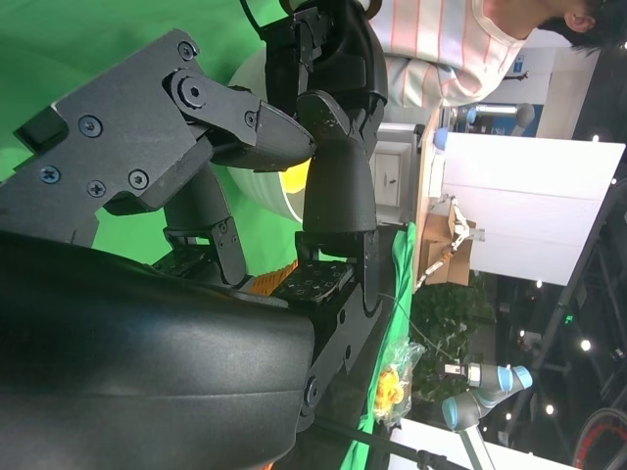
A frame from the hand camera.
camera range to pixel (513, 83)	3.91 metres
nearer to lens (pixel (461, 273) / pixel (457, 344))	pixel (461, 273)
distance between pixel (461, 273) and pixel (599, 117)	2.93 metres
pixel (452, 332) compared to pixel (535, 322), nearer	pixel (452, 332)
